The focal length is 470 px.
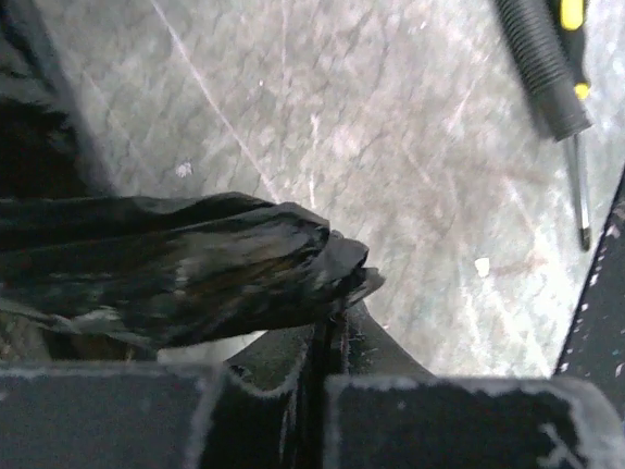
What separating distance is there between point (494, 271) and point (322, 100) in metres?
0.131

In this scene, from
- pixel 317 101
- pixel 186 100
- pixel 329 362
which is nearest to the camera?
pixel 329 362

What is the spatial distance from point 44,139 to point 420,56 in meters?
0.188

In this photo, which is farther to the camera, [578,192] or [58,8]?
[578,192]

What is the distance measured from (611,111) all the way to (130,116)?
12.31 inches

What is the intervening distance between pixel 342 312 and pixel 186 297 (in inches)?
1.34

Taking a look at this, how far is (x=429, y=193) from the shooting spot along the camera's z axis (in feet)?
0.804

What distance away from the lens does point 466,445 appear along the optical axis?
1.19 inches

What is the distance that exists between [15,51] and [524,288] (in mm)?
263

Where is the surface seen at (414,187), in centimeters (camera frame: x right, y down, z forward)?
(5.4, -2.4, 24.2)

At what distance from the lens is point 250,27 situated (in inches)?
8.78

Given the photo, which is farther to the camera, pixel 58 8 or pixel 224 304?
pixel 58 8

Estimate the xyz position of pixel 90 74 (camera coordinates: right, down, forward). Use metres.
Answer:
(-0.088, -0.064, 0.195)

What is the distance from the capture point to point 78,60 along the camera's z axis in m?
0.194

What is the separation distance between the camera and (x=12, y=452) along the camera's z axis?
0.033m

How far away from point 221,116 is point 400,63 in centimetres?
10.6

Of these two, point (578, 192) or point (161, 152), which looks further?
point (578, 192)

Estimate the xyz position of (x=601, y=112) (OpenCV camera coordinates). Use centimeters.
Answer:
(20.4, -8.6, 31.0)

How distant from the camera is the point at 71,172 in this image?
0.185 meters

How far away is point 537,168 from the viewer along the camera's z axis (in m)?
0.277

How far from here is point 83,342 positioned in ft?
0.579

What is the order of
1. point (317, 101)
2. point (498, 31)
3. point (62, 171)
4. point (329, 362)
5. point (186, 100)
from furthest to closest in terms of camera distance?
point (498, 31) > point (317, 101) > point (186, 100) > point (62, 171) > point (329, 362)

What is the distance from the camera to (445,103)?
259mm
